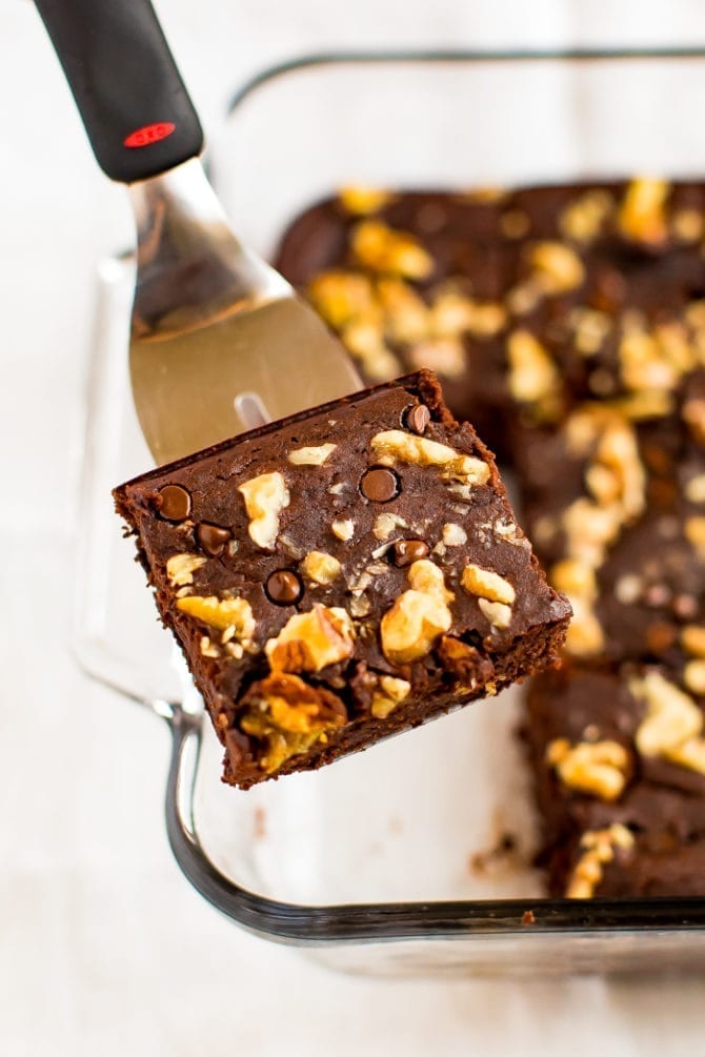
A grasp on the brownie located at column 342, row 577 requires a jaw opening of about 2 inches.
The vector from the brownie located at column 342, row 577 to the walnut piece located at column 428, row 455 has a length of 1 inch.
